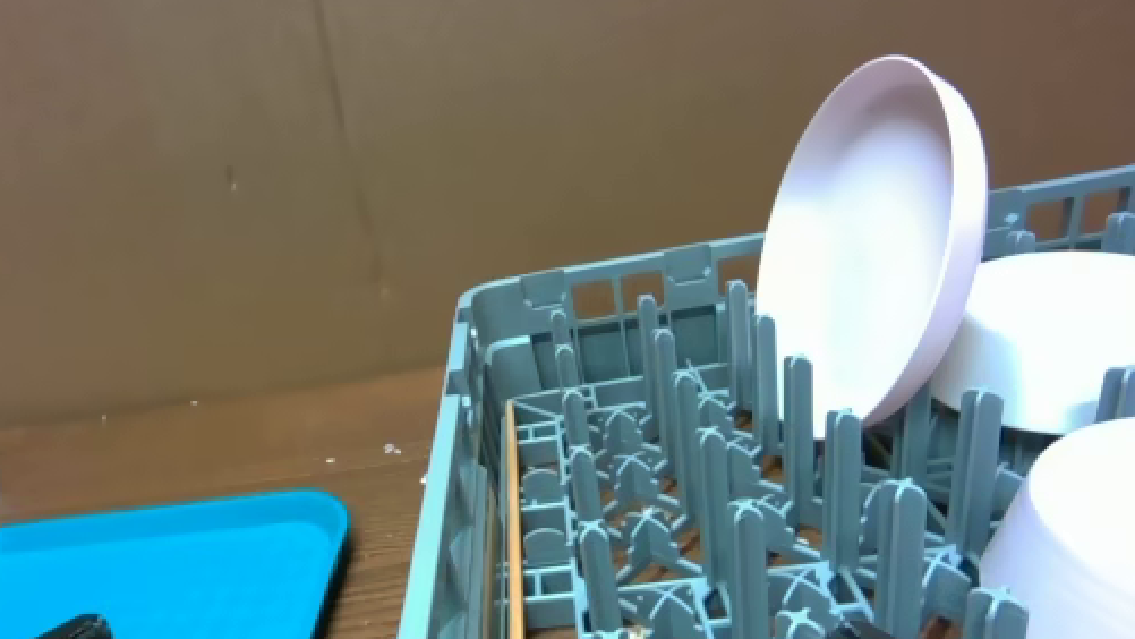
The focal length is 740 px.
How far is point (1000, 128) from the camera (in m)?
0.53
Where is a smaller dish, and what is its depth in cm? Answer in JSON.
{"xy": [1090, 554], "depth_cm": 21.3}
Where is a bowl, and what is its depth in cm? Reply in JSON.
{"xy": [877, 214], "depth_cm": 36.8}
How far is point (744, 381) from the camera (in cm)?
45.8
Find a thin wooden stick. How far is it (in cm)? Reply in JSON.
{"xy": [510, 427], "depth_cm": 48.3}
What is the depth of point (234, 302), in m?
0.65
